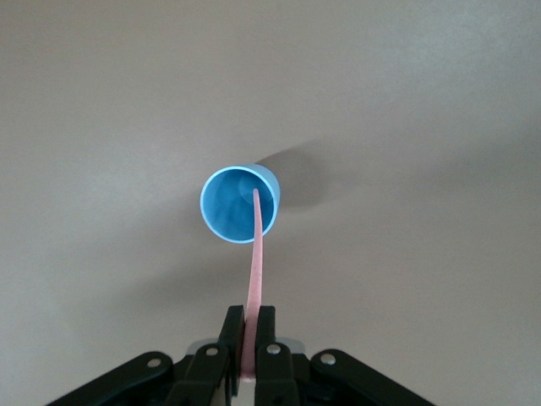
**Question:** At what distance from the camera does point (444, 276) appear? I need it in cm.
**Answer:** Looks like 41.7 cm.

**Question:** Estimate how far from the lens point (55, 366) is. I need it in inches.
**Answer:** Estimated at 22.0 in.

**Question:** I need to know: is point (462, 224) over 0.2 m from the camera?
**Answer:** yes

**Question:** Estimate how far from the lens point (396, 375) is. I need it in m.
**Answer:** The depth is 0.462 m.

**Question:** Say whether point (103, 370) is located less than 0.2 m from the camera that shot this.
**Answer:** no

